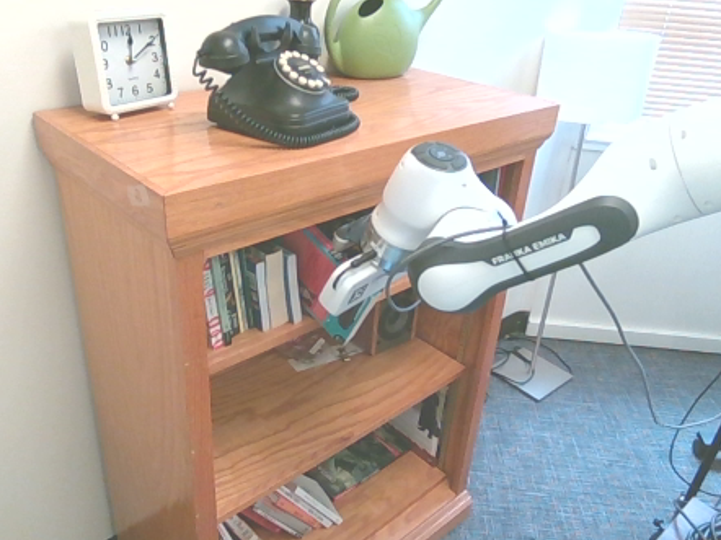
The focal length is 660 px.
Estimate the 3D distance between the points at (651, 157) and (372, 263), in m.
0.373
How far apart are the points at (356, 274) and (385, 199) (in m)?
0.108
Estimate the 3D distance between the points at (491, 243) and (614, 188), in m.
0.132
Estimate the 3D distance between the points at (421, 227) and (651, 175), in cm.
27.6
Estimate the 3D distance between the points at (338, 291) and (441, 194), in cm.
19.3
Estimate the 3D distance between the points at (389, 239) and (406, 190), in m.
0.080
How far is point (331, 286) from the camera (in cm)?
89.4
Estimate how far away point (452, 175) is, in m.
0.783
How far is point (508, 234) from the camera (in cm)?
70.5
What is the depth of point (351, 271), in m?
0.872
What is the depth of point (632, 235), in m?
0.663
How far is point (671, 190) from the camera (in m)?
0.638
